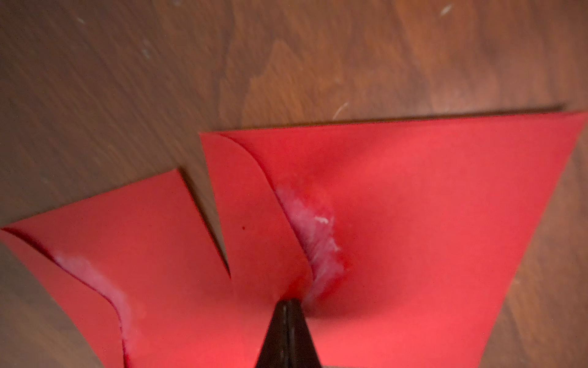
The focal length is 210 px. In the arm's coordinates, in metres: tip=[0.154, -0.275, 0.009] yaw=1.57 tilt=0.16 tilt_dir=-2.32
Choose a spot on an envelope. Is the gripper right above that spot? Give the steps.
Envelope: pixel (380, 221)
Spot straight below the gripper: (290, 303)
Offset right in the image ≈ 0.033 m
Offset up in the image ≈ 0.043 m
Image right, in the arm's axes = (cos(yaw), sin(yaw)) = (cos(1.57), sin(1.57)) = (0.001, 1.000)
Image up, in the arm's axes = (-sin(yaw), cos(yaw)) = (-1.000, 0.001)
Move = offset right × image right + offset up × image up = 0.033 × (0.001, 1.000) + 0.043 × (-1.000, 0.001) = (-0.043, 0.033) m
Goal = tip + move = (0.154, -0.275) + (-0.043, 0.033) = (0.111, -0.242) m
Length of the move = √((-0.043)² + 0.033²) = 0.054 m
Lined up (within 0.02 m)? 0.054 ≥ 0.02, so no
